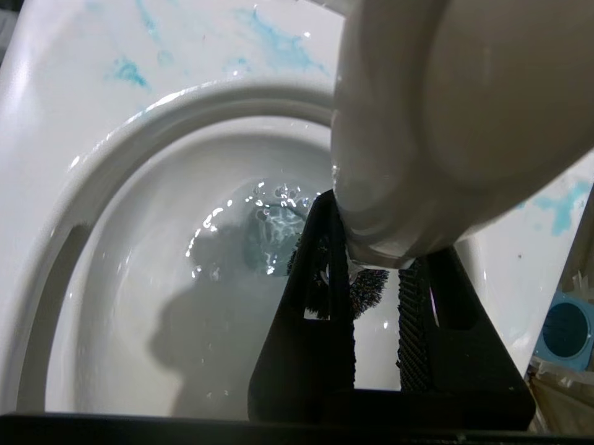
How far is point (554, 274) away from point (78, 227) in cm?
34.3

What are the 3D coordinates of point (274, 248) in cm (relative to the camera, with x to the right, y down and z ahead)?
(-2.4, 2.9, 46.3)

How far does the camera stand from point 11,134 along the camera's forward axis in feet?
0.780

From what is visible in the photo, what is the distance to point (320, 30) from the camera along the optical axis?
265 millimetres

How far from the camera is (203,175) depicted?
1.166ft

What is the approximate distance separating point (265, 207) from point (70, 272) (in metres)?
0.197

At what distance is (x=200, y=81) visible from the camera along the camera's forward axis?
254mm

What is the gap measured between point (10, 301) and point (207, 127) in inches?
6.62

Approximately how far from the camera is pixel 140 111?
0.815 ft

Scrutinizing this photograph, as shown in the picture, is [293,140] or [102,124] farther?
[293,140]

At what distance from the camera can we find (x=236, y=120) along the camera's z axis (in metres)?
0.318

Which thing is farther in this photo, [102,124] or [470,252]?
[470,252]

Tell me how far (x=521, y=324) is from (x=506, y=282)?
34mm

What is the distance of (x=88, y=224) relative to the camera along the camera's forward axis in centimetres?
29.1

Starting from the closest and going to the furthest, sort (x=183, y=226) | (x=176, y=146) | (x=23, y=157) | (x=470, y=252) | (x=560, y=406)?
(x=23, y=157), (x=470, y=252), (x=176, y=146), (x=183, y=226), (x=560, y=406)

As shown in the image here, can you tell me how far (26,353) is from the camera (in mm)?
258

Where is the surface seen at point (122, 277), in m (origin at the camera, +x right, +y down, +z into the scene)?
(-0.144, 0.045, 0.348)

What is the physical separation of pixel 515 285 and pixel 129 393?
32.1cm

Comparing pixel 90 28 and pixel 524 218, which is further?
pixel 524 218

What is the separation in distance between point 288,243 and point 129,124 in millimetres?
245

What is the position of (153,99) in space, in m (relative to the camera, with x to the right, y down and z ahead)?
(-0.086, -0.074, 0.249)

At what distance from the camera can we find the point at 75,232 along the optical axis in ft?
0.926

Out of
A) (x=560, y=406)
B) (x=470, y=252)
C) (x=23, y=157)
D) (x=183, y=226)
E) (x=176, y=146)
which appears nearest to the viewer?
(x=23, y=157)
